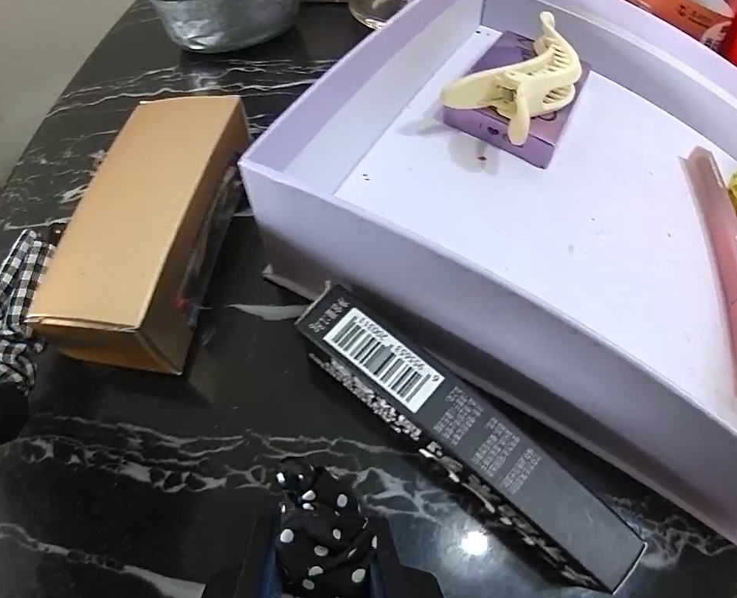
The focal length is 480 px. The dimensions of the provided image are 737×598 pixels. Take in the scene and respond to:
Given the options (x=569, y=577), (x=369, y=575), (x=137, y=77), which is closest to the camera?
(x=369, y=575)

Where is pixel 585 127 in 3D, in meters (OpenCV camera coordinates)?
(0.107, -0.090, 0.212)

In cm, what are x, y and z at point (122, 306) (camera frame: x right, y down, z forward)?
(-6.7, 0.0, 12.0)

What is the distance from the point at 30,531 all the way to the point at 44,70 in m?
0.594

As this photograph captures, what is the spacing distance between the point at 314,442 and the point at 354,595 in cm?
5.5

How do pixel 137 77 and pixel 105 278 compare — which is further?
pixel 137 77

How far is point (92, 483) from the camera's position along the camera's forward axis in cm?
13.0

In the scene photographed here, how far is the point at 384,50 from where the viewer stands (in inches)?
6.40

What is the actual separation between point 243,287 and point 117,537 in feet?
0.316

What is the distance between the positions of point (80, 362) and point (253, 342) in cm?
6.7

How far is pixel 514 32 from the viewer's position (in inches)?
9.76

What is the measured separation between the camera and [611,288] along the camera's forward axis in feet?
0.549

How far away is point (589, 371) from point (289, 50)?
0.751ft

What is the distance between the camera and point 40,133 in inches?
8.72

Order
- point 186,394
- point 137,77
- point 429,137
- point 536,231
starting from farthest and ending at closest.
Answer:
1. point 137,77
2. point 429,137
3. point 536,231
4. point 186,394

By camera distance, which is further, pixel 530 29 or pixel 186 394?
pixel 530 29

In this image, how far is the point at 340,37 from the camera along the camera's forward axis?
0.250 m

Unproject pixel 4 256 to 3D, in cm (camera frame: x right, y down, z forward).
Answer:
(-16.7, -3.0, 17.7)

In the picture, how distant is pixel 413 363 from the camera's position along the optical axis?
126 millimetres

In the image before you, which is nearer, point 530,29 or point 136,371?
point 136,371

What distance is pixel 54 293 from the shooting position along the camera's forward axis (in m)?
0.123

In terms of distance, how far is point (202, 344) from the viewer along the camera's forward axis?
155mm

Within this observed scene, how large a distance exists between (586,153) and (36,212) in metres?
0.258
